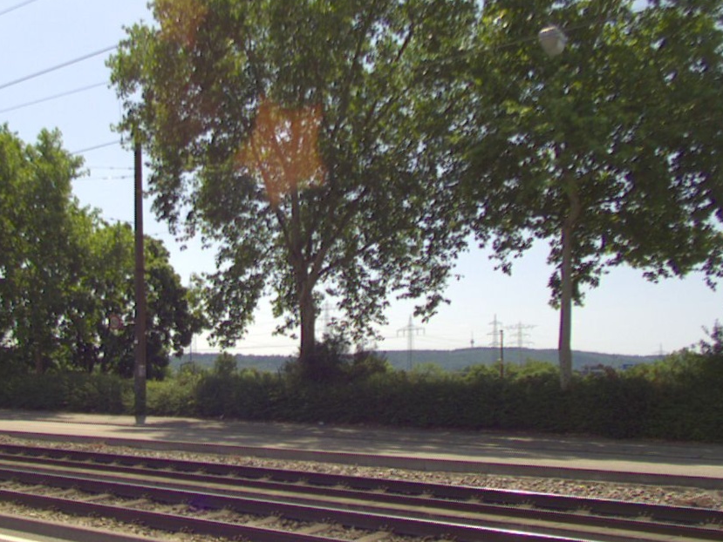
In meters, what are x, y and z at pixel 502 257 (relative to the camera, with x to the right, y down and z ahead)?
(4.56, -0.38, 30.90)

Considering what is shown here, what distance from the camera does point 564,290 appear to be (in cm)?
3086

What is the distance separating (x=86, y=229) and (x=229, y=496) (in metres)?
31.2

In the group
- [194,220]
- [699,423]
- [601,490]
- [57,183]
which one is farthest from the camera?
[57,183]

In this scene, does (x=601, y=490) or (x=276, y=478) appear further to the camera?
(x=276, y=478)

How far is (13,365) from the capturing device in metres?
39.9

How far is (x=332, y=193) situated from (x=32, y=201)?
15616mm

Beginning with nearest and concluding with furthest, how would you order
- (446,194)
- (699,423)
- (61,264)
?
(699,423) → (446,194) → (61,264)

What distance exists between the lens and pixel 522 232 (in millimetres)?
27285

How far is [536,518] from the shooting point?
380 inches

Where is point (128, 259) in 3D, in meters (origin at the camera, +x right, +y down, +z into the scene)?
(-10.78, -0.61, 39.64)

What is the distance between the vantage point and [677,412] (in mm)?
24316

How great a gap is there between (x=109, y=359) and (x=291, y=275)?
40.0 feet

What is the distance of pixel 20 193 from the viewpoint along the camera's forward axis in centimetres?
3557

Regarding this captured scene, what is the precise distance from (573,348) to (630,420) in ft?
9.33

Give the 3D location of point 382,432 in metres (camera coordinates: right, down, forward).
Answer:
(0.59, 4.73, 26.54)

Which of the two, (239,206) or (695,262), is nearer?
(695,262)

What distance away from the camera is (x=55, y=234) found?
3895cm

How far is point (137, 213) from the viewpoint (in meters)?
34.3

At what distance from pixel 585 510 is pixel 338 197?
18637 millimetres

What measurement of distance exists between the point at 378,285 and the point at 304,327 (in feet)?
12.9

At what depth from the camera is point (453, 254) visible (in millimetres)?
30095

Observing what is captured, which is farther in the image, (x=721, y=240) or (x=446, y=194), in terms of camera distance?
(x=446, y=194)
